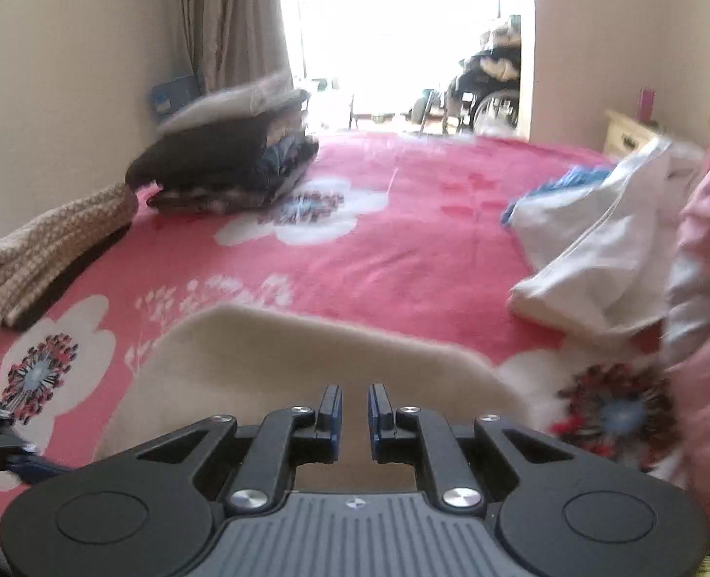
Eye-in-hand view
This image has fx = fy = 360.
How far away does the point at [220, 233] sit from the point where this was shot in cm? A rough figure will do.

48 cm.

How far away does the point at [525, 510] sit from the point where this was shot in cm? A rough figure will do.

5 cm.

How far away does the point at [307, 44] sit from the point where this was shot in cm? A rough figure will do.

220 cm.

How far away does the point at [497, 449] sit from the point where this was shot in cm? A rough figure will do.

7 cm.

How far away does the point at [258, 223] sit from the point where this was shot in cm? A rough figure will do.

49 cm.

How far away does the point at [389, 178] sit from the point where this was shot in cm? A rough figure will do.

60 cm.

How far into the scene is the point at [398, 34], counting from the camera in cm? A rough figure will do.

236 cm.

What is the distance between the point at [497, 449] and the point at [258, 223], measured point to point in cm? A rough figure will do.

47 cm.

